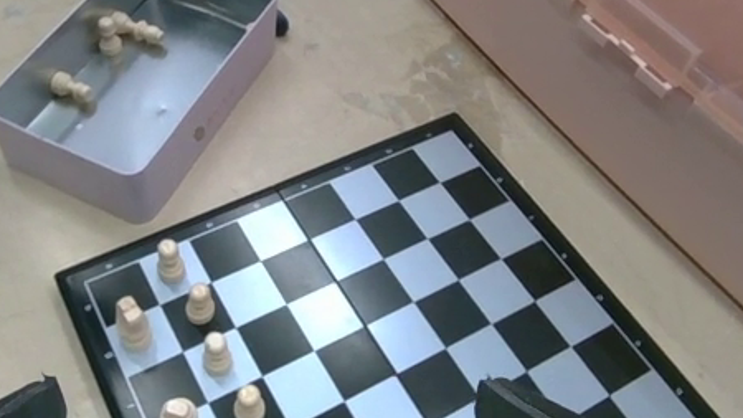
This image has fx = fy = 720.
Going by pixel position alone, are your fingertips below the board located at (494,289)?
Yep.

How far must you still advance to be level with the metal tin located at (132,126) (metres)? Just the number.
0.323

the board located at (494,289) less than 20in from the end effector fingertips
Yep.

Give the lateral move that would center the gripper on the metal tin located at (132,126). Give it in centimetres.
left 9.6

